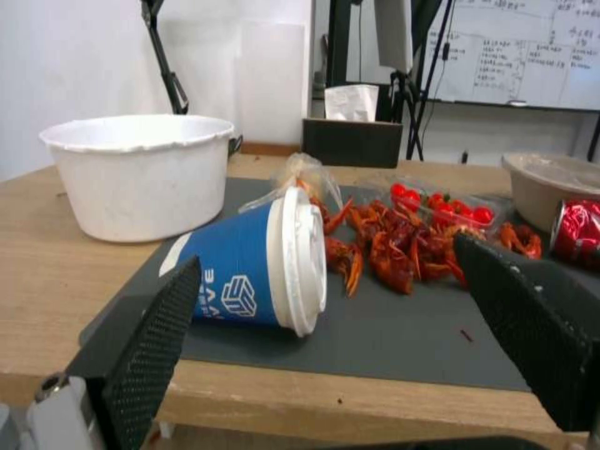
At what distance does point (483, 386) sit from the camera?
0.695ft

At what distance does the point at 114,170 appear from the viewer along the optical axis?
0.314 meters

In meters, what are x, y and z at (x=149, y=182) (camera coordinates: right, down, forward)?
(-0.164, -0.037, 0.331)

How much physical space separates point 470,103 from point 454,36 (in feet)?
1.350

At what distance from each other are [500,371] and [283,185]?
31.1 centimetres

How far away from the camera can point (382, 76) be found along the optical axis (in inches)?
94.42

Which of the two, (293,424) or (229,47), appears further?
(229,47)

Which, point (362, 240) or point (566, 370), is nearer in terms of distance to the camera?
point (566, 370)

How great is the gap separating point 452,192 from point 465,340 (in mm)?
335

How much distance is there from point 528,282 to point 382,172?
615 millimetres

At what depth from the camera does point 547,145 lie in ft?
8.699

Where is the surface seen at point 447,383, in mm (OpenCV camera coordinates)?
(104, 83, 213)

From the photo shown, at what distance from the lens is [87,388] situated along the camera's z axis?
65mm

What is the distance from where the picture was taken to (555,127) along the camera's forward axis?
2607 mm

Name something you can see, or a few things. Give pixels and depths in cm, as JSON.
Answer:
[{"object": "blue-and-white paper cup", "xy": [263, 265], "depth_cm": 20.9}]

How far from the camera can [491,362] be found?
9.12 inches

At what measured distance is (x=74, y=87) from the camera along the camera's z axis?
780 millimetres

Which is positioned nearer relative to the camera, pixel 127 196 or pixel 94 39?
pixel 127 196
